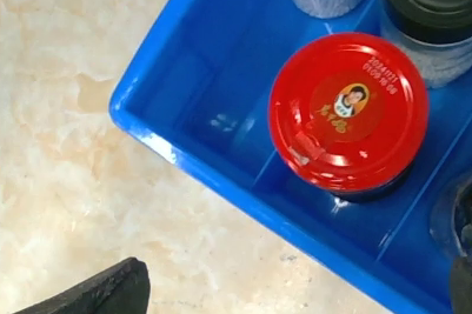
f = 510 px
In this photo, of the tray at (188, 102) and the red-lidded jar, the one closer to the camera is the red-lidded jar.
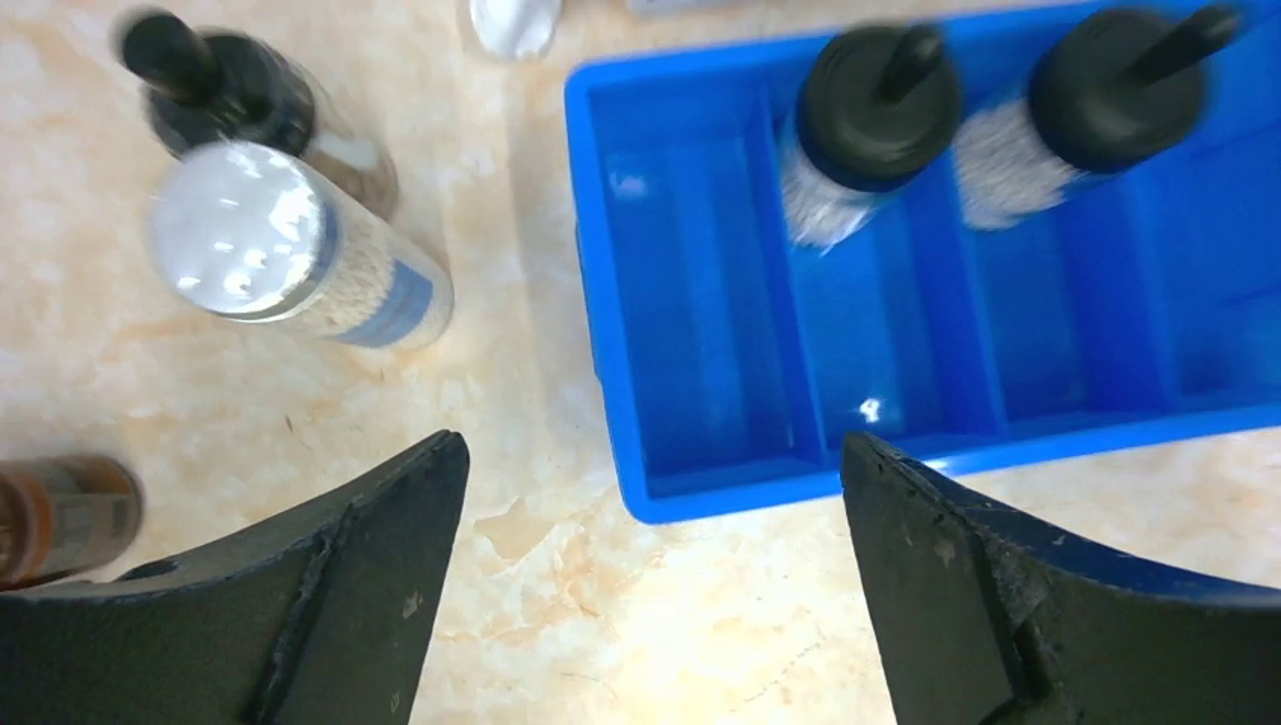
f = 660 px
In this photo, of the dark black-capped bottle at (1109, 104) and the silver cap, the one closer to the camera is the silver cap.
